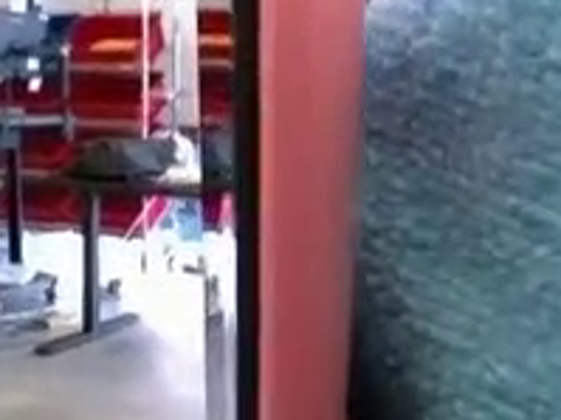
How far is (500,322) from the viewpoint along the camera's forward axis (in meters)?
0.075

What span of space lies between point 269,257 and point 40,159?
486.7 centimetres

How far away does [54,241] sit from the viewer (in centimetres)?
524.3

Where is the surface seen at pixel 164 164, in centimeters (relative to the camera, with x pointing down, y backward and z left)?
(-21.0, -440.4, 56.0)

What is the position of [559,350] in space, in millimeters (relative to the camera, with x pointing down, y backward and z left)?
(11, -70, -21)

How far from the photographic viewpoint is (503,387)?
0.074m

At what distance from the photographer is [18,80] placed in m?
4.762

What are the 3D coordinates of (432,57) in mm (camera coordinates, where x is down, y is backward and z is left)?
(-13, -81, -13)

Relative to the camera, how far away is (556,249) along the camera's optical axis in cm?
7.1

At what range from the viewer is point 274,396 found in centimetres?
7.2

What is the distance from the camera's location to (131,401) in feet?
11.300

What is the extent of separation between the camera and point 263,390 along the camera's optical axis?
7.3 centimetres

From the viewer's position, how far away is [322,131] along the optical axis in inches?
2.74

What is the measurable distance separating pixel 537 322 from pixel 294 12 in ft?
0.098
